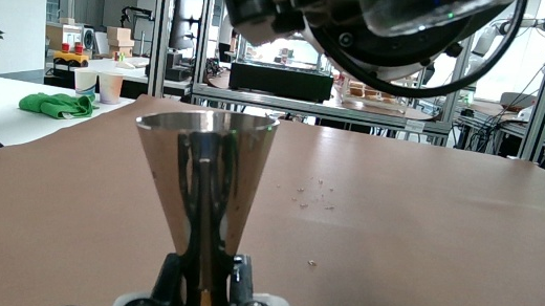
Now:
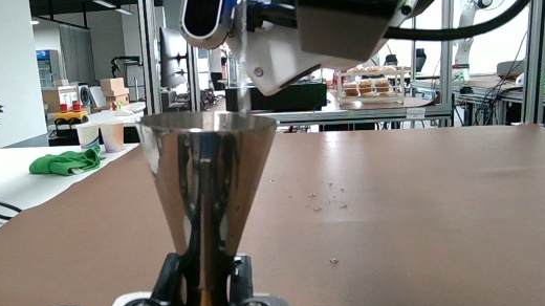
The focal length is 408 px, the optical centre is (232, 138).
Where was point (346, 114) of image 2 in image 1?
[345, 112]
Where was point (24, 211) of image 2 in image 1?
[6, 147]
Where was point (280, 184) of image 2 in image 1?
[270, 172]
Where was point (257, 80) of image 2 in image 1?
moved
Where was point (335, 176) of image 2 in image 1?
[326, 175]
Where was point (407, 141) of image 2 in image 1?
[402, 154]
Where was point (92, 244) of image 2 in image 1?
[70, 196]
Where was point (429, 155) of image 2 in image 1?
[422, 172]
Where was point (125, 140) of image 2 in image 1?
[121, 94]
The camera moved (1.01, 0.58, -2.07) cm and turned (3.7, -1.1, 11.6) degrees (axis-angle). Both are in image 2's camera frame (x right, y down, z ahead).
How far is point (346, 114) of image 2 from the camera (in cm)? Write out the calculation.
In image 1: (345, 112)
Lens distortion: small
With the camera's turn undone = (345, 112) rotated by (-3.7, 1.1, -11.6) degrees = (348, 115)
Parallax in x = 348 − 346 = 2 px, too small to triangulate
Depth by eye ≈ 184.9 cm
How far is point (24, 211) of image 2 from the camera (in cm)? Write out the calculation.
In image 1: (6, 147)
Lens distortion: small
With the camera's turn undone = (6, 147) rotated by (-3.7, 1.1, -11.6) degrees = (24, 217)
Parallax in y = 217 − 211 = 6 px, too small to triangulate
Depth by eye ≈ 68.3 cm
